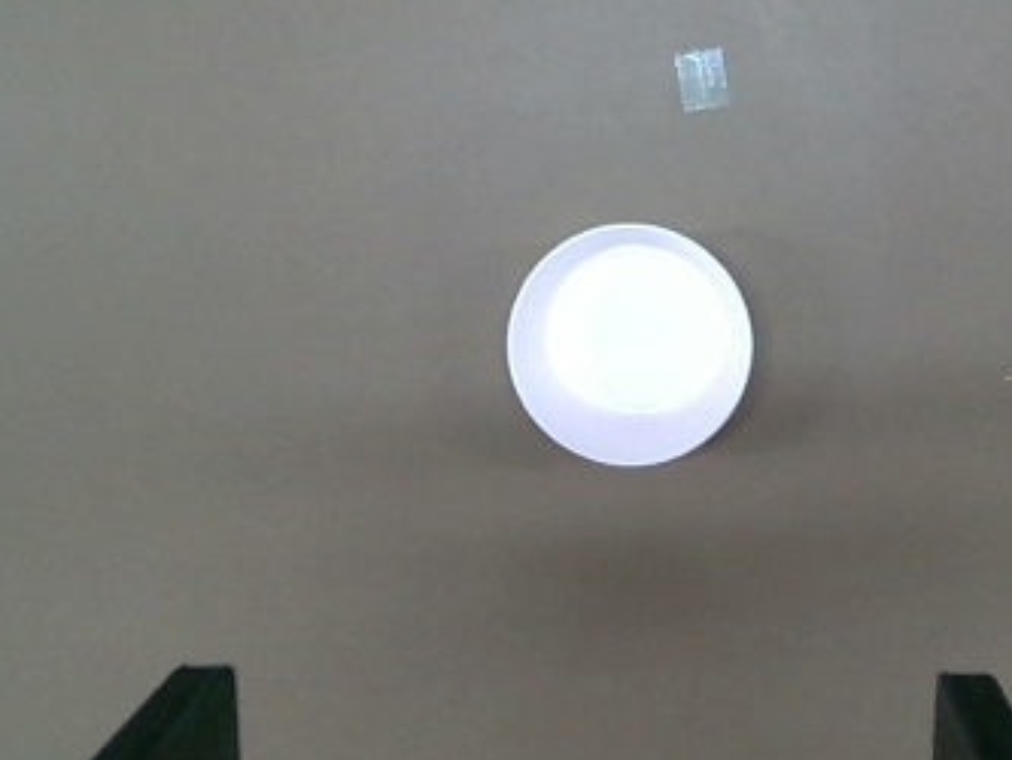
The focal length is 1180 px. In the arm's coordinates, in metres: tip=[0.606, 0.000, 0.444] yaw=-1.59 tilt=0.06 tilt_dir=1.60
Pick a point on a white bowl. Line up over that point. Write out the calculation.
White bowl: at (627, 326)
Going straight down, the gripper lands at: (698, 293)
Gap right in the picture: about -0.037 m
Gap up in the picture: about -0.018 m
Picture right, in the arm's axes = (cos(yaw), sin(yaw)) = (cos(-1.59), sin(-1.59)) = (-0.019, -1.000)
Picture up, in the arm's axes = (-sin(yaw), cos(yaw)) = (1.000, -0.019)
Move = gap right * picture right + gap up * picture up = -0.037 * (-0.019, -1.000) + (-0.018) * (1.000, -0.019) = (-0.017, 0.037) m
Target = tip + move = (0.606, 0.000) + (-0.017, 0.037) = (0.589, 0.037) m
Distance to move = sqrt((-0.017)^2 + 0.037^2) = 0.041 m
Lined up before moving (within 0.02 m)? 0.041 >= 0.02, so no
